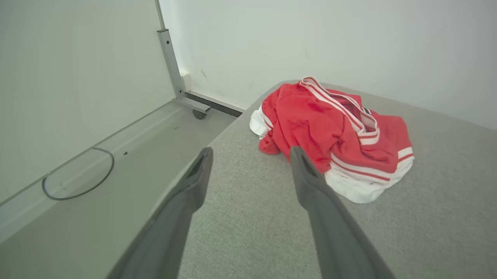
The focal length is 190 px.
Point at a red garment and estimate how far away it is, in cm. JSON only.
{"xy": [334, 131], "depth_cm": 24.9}
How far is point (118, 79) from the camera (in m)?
0.673
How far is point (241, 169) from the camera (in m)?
0.283
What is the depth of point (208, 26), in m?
0.718
